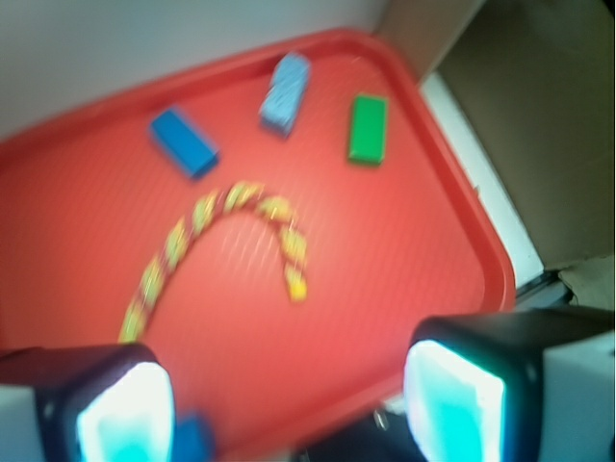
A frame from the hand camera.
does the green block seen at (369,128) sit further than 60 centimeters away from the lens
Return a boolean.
False

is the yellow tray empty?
no, and the tray is red

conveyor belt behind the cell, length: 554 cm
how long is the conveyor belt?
The conveyor belt is 554 cm long.

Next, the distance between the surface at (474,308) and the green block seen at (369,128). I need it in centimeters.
17.6

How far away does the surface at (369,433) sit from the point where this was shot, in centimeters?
21.2

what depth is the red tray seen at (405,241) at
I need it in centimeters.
26.7

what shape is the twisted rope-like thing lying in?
a curved hook, like a cane

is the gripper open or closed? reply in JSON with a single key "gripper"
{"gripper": "open"}

